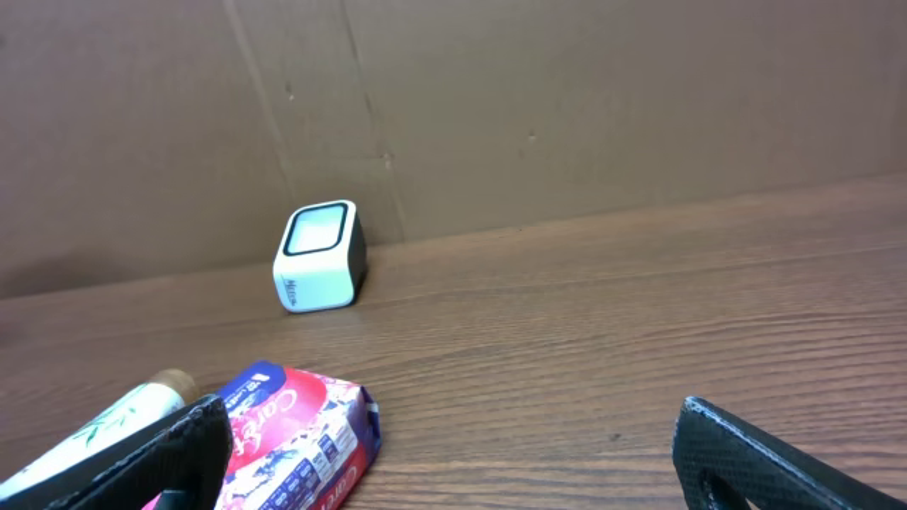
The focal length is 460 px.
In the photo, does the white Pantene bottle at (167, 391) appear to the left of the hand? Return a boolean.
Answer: true
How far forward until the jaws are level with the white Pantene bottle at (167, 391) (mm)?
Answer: approximately 215 mm
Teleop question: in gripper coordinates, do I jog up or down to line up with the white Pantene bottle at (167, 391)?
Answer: down
